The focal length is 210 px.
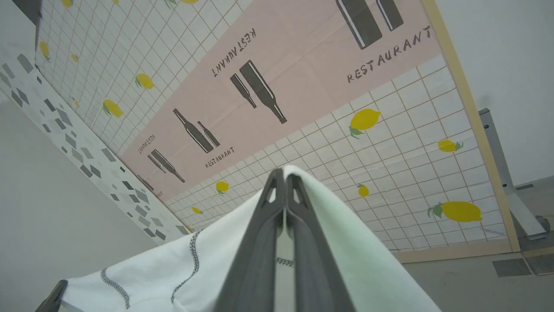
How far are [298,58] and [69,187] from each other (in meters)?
1.721

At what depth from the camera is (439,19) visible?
0.374 m

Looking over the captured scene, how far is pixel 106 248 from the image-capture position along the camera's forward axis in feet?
4.849

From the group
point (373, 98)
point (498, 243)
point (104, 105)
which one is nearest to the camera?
point (373, 98)

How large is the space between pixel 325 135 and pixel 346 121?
6.8cm

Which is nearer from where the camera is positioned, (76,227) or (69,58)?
(69,58)

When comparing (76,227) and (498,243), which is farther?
(76,227)

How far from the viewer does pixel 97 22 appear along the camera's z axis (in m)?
0.657

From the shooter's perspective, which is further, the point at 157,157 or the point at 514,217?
the point at 157,157

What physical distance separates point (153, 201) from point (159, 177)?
24.3 centimetres

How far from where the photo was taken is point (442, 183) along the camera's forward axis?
1.751 feet

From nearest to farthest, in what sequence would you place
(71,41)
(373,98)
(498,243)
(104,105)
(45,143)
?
(373,98), (498,243), (71,41), (104,105), (45,143)

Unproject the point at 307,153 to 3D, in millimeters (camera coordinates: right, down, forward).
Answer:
(92, -7, 636)

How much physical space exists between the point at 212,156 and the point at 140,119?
13.19 inches

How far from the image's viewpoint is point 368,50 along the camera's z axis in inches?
17.41

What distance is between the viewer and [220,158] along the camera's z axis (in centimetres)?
78.3

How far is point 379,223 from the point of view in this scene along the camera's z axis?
0.678 m

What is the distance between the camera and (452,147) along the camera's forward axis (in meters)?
0.482

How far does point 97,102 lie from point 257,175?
76.2 cm

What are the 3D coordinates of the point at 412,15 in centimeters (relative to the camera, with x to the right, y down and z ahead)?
(25.3, -26.0, 38.6)

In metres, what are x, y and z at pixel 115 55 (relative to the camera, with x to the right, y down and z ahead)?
(-0.543, -0.338, 0.701)

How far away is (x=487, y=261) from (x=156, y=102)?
3.795ft

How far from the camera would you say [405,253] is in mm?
705
